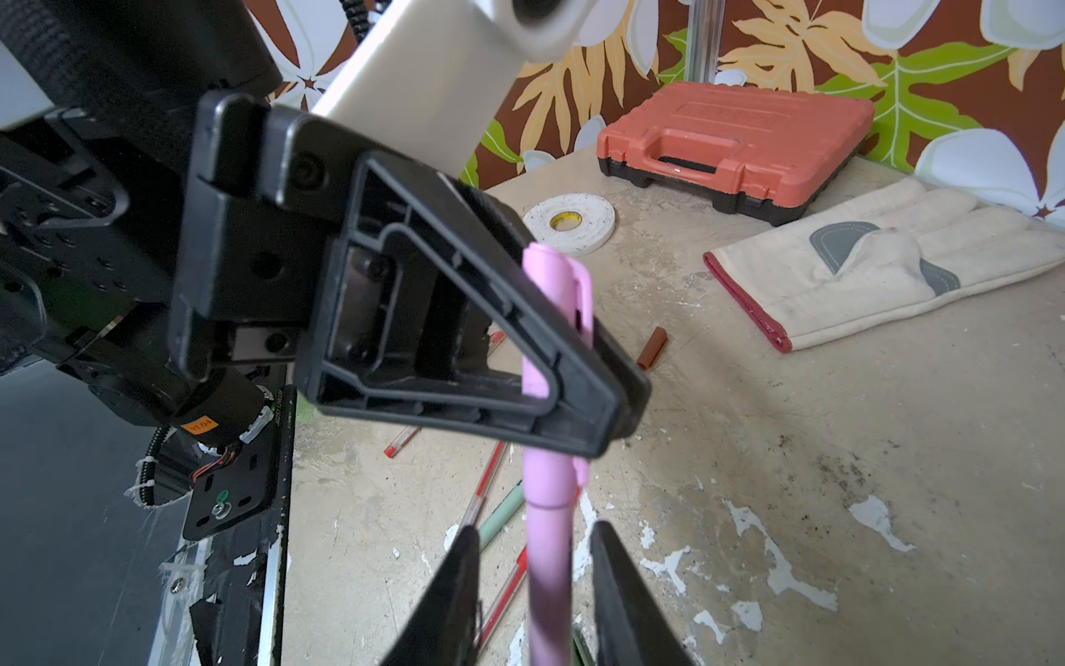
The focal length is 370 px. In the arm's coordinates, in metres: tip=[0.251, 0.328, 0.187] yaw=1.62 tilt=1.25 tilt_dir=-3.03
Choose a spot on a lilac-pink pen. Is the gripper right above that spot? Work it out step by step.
Lilac-pink pen: at (556, 473)
Going straight down, the gripper lands at: (532, 545)
Error right in the picture ≈ 0.009 m
Error up in the picture ≈ 0.009 m
Picture right, in the arm's axes = (cos(yaw), sin(yaw)) = (cos(1.62), sin(1.62)) = (-0.049, 0.999)
Picture up, in the arm's axes = (-sin(yaw), cos(yaw)) = (-0.999, -0.049)
Move = error right · picture right + error up · picture up = 0.009 · (-0.049, 0.999) + 0.009 · (-0.999, -0.049) = (-0.009, 0.009) m
New position = tip + move = (0.251, 0.328) + (-0.009, 0.009) = (0.242, 0.337) m
Distance to move = √((-0.009)² + 0.009²) = 0.013 m
Lined up (within 0.02 m)? 0.013 < 0.02, so yes
